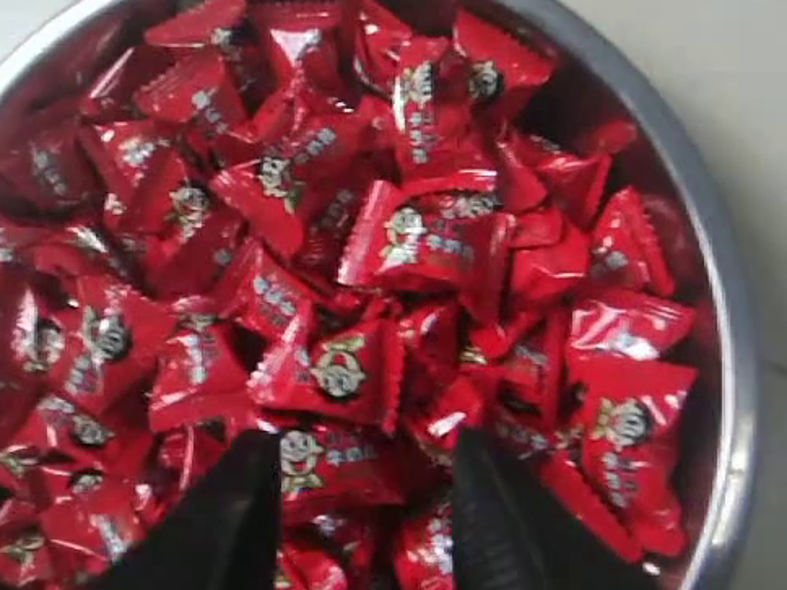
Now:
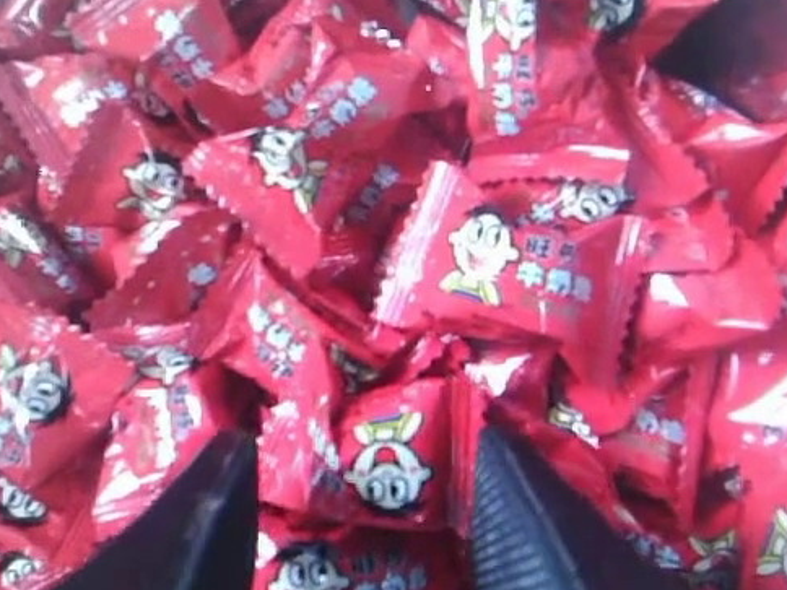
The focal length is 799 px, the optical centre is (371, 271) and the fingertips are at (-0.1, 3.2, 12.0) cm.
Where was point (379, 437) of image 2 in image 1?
[335, 348]
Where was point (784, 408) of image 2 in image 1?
[606, 336]
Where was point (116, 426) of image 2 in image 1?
[162, 363]
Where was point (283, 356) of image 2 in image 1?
[277, 311]
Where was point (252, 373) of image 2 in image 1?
[256, 326]
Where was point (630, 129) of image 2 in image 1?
[497, 158]
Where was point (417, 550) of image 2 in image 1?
[368, 432]
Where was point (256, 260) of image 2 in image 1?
[258, 246]
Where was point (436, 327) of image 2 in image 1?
[378, 284]
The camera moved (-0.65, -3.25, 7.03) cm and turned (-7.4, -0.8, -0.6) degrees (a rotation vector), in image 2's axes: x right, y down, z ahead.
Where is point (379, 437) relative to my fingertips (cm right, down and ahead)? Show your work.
Match in image 1: (335, 348)
Lens distortion: small
Without the rotation = (335, 348) rotated by (7.4, 0.8, 0.6) degrees = (346, 244)
Shift in y = 244 − 437 = -193 px
Pixels from centre = 244 − 271 = -27 px
Depth = (focal length × move down − pixels from centre × move ahead) ÷ shift = (799 × (-3.25) − (-27) × 7.03) ÷ (-193) = (-2596.75 − (-189.81)) ÷ (-193) = -2406.94 ÷ (-193) = 12.5 cm
Right of the camera = (x − centre x) × depth ÷ focal length = (379 − 371) × 12.5 ÷ 799 = 0.1 cm
Down from the camera = (y − centre y) × depth ÷ focal length = (437 − 271) × 12.5 ÷ 799 = 2.6 cm
Offset = (right, down, depth) − fingertips = (0.1, 2.6, 12.5) − (-0.1, 3.2, 12.0) = (0.2, -0.6, 0.5) cm
Between the fingers? maybe
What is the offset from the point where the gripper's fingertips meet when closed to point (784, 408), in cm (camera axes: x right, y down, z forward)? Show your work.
Match in image 1: (606, 336)
Lens distortion: small
Without the rotation = (606, 336) rotated by (7.4, 0.8, 0.6) degrees = (617, 235)
Shift in y = 235 − 408 = -173 px
Pixels from centre = 235 − 271 = -36 px
Depth = (focal length × move down − pixels from centre × move ahead) ÷ shift = (799 × (-3.25) − (-36) × 7.03) ÷ (-173) = (-2596.75 − (-253.08)) ÷ (-173) = -2343.67 ÷ (-173) = 13.5 cm
Right of the camera = (x − centre x) × depth ÷ focal length = (784 − 371) × 13.5 ÷ 799 = 7.0 cm
Down from the camera = (y − centre y) × depth ÷ focal length = (408 − 271) × 13.5 ÷ 799 = 2.3 cm
Offset = (right, down, depth) − fingertips = (7.0, 2.3, 13.5) − (-0.1, 3.2, 12.0) = (7.1, -0.9, 1.5) cm
Between the fingers? no
